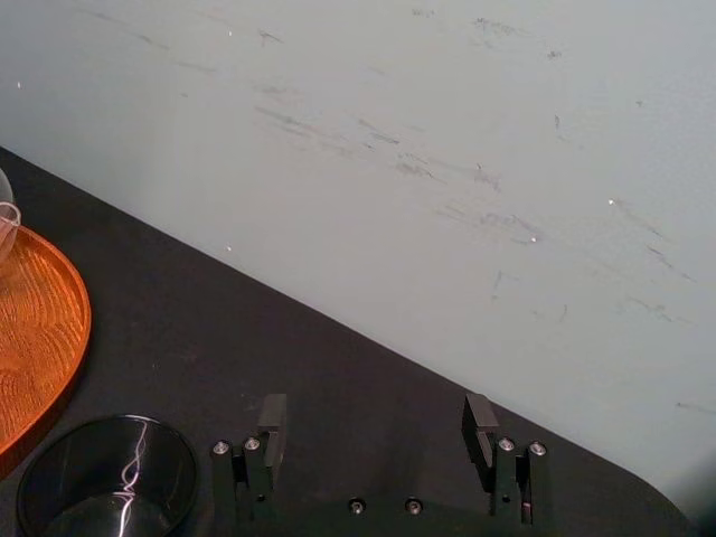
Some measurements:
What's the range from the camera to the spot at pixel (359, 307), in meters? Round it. 0.43 m.
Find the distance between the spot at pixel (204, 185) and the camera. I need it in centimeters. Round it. 44 cm.
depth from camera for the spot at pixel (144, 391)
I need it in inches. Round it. 11 in.
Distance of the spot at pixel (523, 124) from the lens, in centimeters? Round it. 34 cm.
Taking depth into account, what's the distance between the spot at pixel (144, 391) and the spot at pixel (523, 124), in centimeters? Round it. 33 cm.
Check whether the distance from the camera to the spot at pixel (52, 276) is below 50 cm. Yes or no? Yes.
